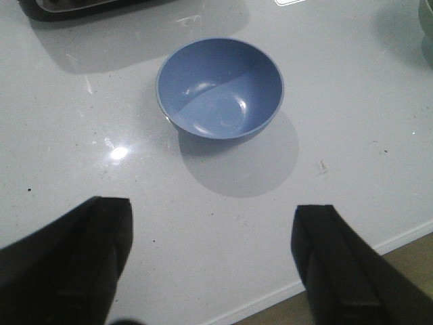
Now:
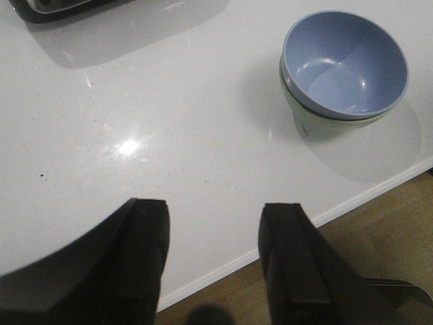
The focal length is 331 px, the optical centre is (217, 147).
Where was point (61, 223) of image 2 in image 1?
hidden
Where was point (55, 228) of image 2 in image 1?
hidden
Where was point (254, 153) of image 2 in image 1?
[265, 186]
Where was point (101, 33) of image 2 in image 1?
[110, 39]
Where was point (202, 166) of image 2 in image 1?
[208, 196]
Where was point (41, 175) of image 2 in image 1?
[29, 189]
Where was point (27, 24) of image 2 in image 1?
[31, 21]
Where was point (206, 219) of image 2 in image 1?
[208, 257]
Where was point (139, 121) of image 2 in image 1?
[143, 138]
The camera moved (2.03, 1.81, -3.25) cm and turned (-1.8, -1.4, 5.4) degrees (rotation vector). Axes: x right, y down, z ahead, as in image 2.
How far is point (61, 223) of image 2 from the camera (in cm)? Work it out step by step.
Same point in image 1: hidden, so can't triangulate
Estimated depth ≈ 36.3 cm
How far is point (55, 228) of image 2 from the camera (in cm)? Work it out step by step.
Same point in image 1: hidden, so can't triangulate
Estimated depth ≈ 36.1 cm
